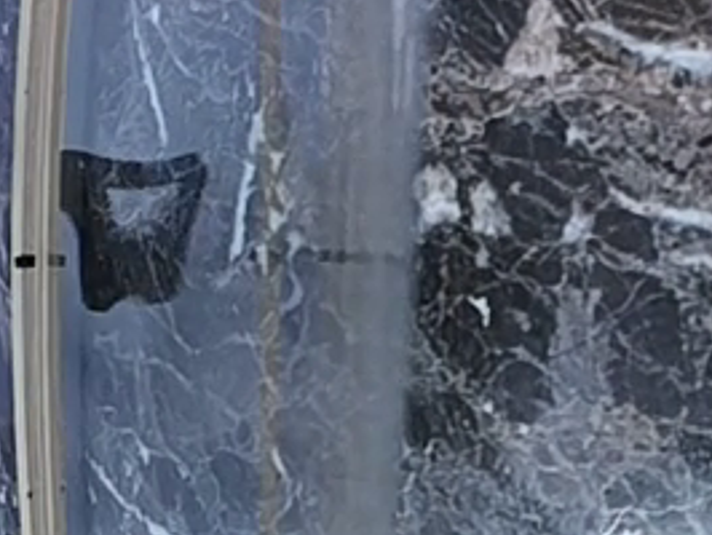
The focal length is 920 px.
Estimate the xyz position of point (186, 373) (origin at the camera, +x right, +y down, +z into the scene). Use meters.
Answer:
(-0.048, 0.030, 0.256)

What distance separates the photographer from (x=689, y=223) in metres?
0.115

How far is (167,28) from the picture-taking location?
259 mm

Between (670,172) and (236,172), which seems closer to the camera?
(670,172)

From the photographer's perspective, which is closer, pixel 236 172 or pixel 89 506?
pixel 236 172

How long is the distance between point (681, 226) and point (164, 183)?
0.178m

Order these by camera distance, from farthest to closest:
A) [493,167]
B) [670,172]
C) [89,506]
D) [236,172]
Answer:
[89,506] → [236,172] → [493,167] → [670,172]

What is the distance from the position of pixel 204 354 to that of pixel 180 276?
0.026 metres

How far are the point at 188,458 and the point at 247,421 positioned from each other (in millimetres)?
45

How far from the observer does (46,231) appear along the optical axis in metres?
0.323

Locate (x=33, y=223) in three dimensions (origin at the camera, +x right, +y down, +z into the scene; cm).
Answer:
(-11.7, -1.7, 32.1)

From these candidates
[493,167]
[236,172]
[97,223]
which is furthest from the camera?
[97,223]

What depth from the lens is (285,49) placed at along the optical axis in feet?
0.658

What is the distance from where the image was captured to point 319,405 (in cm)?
19.4

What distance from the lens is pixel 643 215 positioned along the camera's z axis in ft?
0.400

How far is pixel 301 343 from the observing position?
200 mm

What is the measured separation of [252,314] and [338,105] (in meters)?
0.061

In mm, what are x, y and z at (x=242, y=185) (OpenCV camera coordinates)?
(-28, -20, 222)

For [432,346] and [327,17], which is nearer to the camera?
[432,346]

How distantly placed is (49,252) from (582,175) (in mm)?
243

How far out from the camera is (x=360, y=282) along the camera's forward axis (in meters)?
0.179

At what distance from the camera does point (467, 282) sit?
15.4 centimetres

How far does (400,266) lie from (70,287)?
20.1 centimetres
